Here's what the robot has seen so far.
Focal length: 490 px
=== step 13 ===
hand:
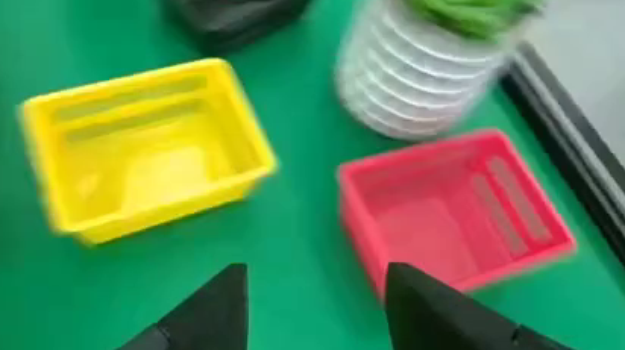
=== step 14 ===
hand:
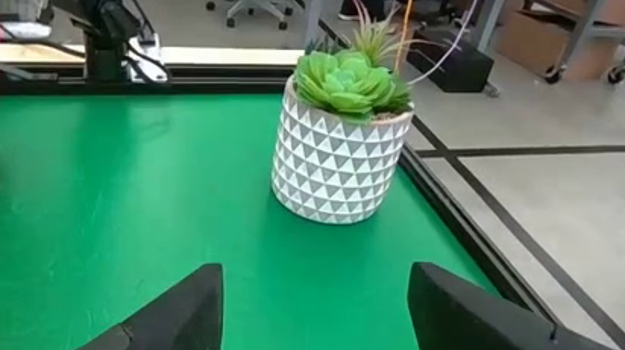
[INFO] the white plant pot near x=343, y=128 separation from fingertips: 13.7 in
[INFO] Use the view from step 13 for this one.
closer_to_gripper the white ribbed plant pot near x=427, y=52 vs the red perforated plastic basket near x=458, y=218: the white ribbed plant pot
